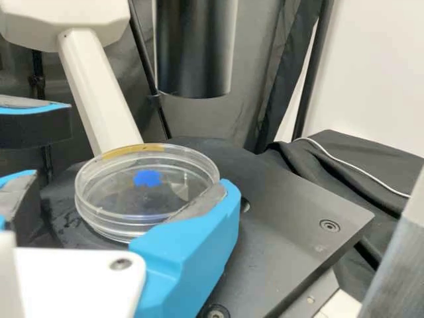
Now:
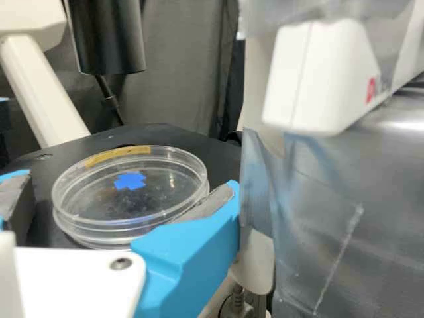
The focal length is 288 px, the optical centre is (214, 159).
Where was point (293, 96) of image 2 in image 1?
out of view
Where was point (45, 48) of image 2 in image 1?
[105, 43]
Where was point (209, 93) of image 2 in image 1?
[252, 97]
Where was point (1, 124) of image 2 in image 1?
[59, 132]
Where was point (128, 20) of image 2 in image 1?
[221, 37]
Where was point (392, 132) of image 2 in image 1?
out of view
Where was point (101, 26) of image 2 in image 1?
[191, 43]
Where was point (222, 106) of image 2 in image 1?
[264, 112]
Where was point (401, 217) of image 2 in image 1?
out of view
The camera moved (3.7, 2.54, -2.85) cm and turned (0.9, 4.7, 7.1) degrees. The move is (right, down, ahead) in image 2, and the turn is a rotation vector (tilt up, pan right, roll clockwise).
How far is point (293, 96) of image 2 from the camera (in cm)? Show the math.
In image 1: out of view, so can't triangulate
Depth ~ 6.7 cm
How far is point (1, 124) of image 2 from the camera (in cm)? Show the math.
In image 1: (59, 132)
Lens distortion: small
With the camera's turn undone = (59, 132) rotated by (-0.9, -4.7, -7.1) degrees = (25, 157)
Shift in y = 157 - 124 = 33 px
Pixels from centre = 157 - 159 = -2 px
Depth = (focal length * move down - pixels from centre * move ahead) / shift = (288 * 2.54 - (-2) * (-2.85)) / 33 = (731.52 - 5.7) / 33 = 725.82 / 33 = 22.0 cm
